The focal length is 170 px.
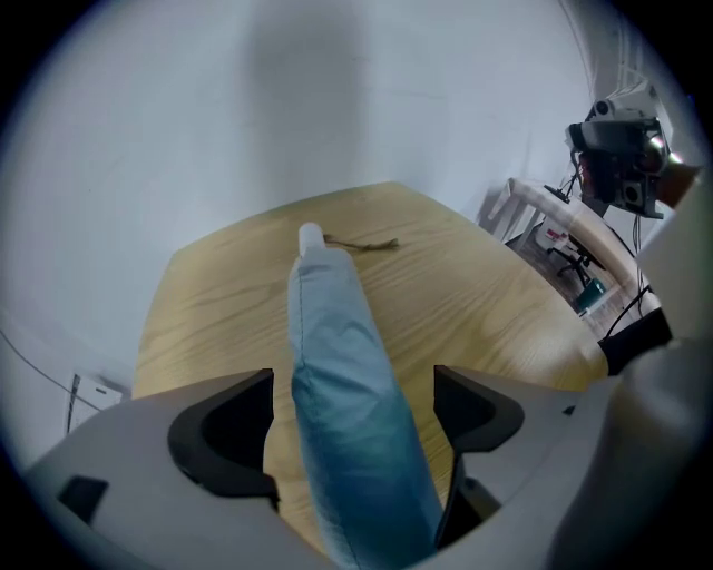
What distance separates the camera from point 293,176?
0.321 metres

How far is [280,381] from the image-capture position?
0.127 m

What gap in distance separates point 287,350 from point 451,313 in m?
0.170

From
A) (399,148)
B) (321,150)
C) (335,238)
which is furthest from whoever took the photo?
(399,148)

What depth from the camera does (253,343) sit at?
0.150 m

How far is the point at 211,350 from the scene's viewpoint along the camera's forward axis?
14.2cm

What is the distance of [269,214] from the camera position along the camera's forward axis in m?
0.334

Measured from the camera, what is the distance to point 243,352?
0.471ft

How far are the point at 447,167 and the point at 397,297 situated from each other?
0.580 meters

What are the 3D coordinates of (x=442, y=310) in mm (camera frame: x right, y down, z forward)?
(92, 25, 169)

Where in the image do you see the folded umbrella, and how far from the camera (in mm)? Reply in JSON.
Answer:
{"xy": [328, 323], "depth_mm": 117}

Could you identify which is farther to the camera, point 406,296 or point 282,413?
point 406,296

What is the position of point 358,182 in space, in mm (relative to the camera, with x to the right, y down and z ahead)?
(3, -273, 396)

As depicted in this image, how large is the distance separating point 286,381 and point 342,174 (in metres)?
0.430

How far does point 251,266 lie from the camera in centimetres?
22.6

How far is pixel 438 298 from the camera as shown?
0.179 meters

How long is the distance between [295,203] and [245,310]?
11.47 inches

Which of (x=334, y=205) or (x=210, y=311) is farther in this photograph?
(x=334, y=205)
